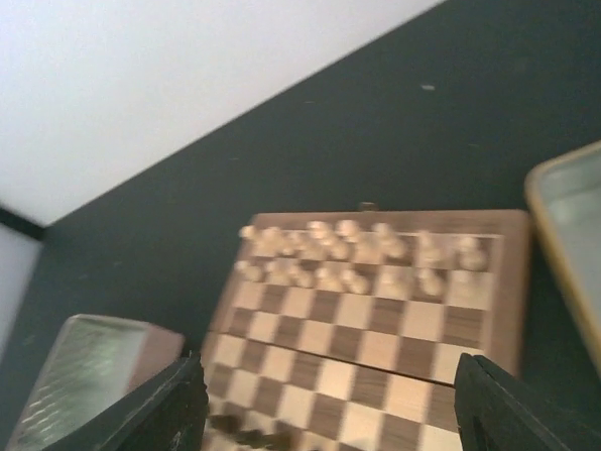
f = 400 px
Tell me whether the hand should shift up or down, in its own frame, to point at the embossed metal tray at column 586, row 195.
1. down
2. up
1
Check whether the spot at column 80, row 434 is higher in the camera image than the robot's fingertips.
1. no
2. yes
1
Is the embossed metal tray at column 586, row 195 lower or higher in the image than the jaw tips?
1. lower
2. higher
2
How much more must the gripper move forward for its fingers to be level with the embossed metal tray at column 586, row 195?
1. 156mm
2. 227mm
2
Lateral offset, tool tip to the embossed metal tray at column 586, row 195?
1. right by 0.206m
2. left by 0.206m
1
